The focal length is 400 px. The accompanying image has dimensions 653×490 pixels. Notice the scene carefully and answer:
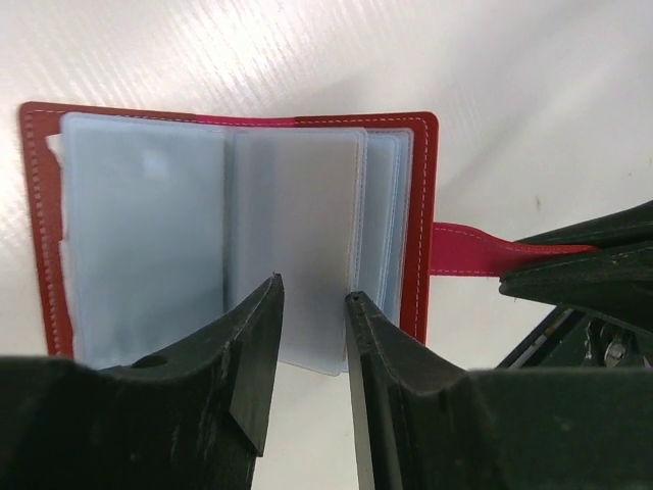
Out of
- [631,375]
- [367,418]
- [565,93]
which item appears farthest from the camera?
[565,93]

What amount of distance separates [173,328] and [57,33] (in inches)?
4.49

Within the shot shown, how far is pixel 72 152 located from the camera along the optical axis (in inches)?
5.35

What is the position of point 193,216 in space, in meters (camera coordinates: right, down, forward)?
(-0.055, -0.013, 0.161)

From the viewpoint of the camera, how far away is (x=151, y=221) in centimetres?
15.2

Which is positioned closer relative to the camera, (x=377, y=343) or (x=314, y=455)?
(x=377, y=343)

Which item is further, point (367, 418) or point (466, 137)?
point (466, 137)

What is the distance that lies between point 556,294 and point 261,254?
10.9 centimetres

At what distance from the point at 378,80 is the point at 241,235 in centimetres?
10.2

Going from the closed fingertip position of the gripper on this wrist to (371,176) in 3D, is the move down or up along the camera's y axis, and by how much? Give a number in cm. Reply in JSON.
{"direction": "up", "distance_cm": 4.5}

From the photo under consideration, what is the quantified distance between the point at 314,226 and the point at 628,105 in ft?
0.951

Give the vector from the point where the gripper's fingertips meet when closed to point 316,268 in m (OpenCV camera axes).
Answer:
(0.002, -0.011, 0.005)

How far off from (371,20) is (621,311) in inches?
6.33

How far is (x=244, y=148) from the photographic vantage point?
15.8 cm

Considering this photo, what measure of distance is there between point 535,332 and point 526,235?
0.253ft

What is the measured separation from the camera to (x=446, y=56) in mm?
211

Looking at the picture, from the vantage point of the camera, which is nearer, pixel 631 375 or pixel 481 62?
pixel 631 375

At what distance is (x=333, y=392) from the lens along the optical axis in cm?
21.7

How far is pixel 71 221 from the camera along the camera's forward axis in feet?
0.461

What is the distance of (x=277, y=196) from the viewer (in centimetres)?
15.5

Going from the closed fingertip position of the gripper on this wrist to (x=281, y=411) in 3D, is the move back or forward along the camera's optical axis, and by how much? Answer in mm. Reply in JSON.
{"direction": "forward", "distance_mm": 54}

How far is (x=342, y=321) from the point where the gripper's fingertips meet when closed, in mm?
16

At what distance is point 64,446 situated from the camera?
3.7 cm

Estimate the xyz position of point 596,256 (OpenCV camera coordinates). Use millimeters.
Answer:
(80, 2, 118)

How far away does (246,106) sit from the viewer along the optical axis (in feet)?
0.551

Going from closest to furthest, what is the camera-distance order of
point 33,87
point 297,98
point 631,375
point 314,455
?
point 631,375 < point 33,87 < point 297,98 < point 314,455

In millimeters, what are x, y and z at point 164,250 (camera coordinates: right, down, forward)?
(-65, 0, 157)
